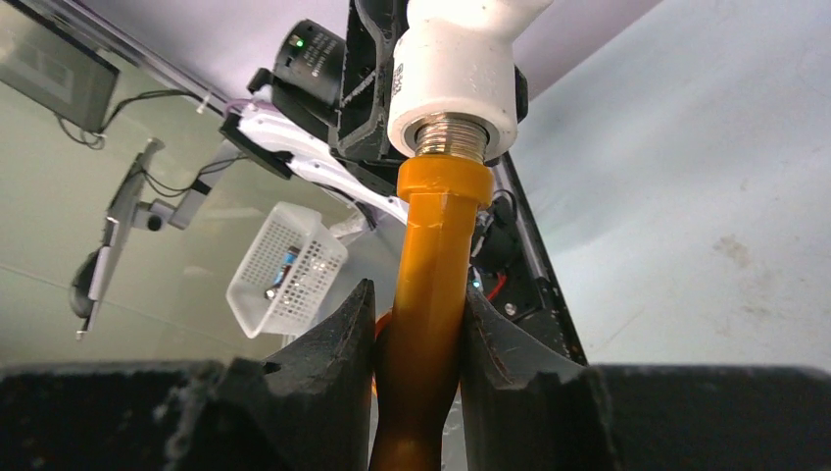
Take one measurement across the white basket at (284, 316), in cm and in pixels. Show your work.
Real size ≈ 25.8 cm
Edges: (253, 337), (319, 213)
Size in pixels = √((319 − 253)² + (337 − 213)²) = 140 px
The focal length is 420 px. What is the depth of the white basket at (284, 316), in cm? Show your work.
Distance from the camera = focal length × real size / size in pixels = 420 × 25.8 / 140 = 77.4 cm
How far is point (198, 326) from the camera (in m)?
1.53
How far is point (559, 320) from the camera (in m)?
0.48
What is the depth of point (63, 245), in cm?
118.6
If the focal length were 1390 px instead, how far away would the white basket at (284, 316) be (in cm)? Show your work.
Distance from the camera = focal length × real size / size in pixels = 1390 × 25.8 / 140 = 256.2 cm
